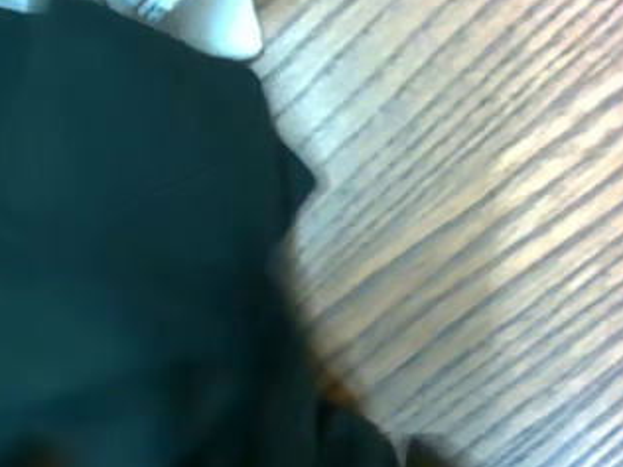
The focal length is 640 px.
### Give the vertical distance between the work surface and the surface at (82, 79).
2.8 cm.

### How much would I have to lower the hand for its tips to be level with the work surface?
11.1 cm.

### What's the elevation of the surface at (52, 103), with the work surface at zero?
2.6 cm.

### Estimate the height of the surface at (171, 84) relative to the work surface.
2.1 cm.

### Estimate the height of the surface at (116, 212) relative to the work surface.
1.7 cm.

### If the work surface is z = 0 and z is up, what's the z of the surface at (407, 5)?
0.0 cm.

